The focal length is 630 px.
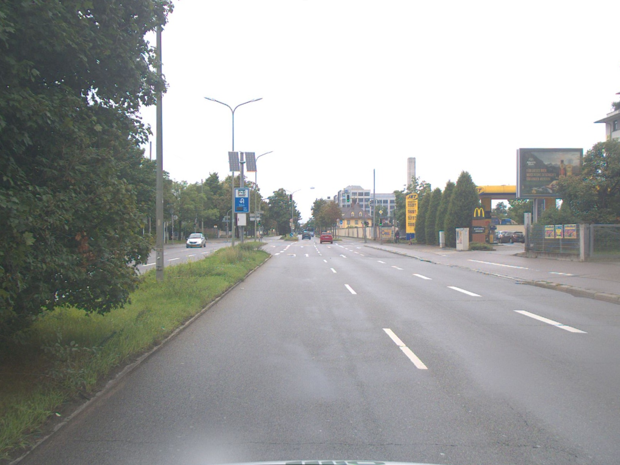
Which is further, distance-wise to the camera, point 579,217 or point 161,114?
point 579,217

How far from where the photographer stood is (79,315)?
28.1 feet

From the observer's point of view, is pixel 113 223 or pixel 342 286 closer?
pixel 113 223

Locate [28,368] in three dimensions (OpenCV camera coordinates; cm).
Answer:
(-256, 118, 566)

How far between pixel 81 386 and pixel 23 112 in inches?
95.5

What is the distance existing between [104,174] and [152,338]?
8.90 feet

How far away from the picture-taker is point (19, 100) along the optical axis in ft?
13.9

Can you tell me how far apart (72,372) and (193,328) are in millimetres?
5038

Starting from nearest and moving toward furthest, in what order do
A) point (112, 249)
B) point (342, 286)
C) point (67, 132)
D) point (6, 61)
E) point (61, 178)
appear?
point (6, 61) < point (67, 132) < point (61, 178) < point (112, 249) < point (342, 286)

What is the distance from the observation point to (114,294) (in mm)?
6535

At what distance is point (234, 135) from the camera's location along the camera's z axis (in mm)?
44139

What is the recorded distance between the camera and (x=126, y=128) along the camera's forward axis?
6.29m

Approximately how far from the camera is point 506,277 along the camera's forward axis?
2434cm

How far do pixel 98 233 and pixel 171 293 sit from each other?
19.2ft

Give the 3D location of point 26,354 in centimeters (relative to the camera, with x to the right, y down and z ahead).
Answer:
(-266, 110, 586)

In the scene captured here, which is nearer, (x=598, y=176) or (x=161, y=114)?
(x=161, y=114)

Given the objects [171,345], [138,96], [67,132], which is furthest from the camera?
[171,345]

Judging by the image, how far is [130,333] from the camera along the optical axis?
24.6 feet

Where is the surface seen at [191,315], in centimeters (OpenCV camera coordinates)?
(-201, 134, 1061)

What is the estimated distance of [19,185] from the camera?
17.3 ft

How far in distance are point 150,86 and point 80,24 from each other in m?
2.31

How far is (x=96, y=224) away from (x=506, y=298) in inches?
487

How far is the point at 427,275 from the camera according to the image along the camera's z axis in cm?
2511
